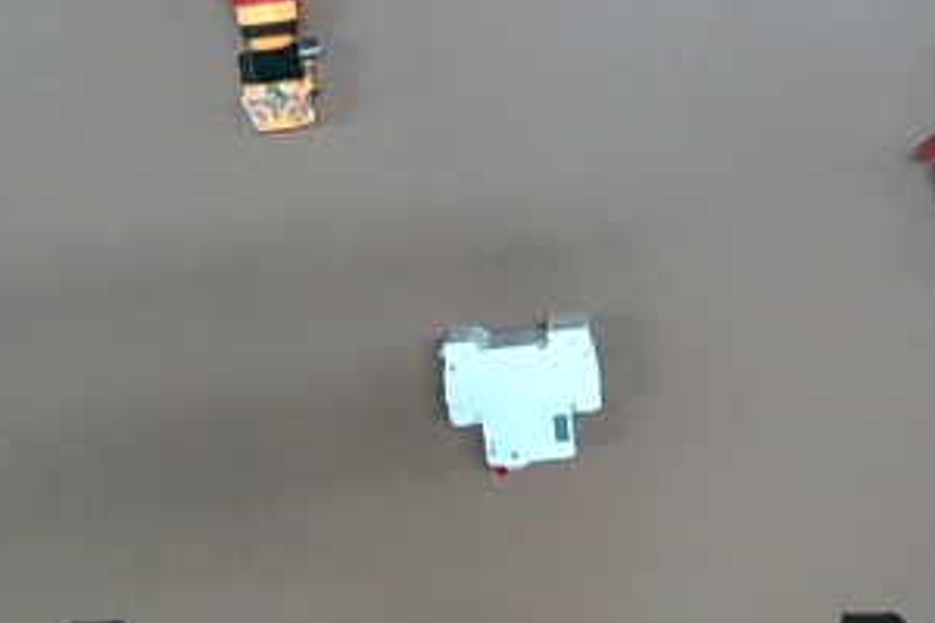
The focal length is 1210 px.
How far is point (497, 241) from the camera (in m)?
0.630
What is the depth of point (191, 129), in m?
0.623
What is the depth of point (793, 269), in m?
0.630
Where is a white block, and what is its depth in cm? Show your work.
Pixel: (531, 387)
Edge pixels: (443, 404), (604, 387)
Size in the image = √((604 - 443)² + (404 - 387)²) = 162 px
True size ≈ 8.1 cm
Distance = focal length × true size / size in the image = 1210 × 8.1 / 162 = 60.5 cm
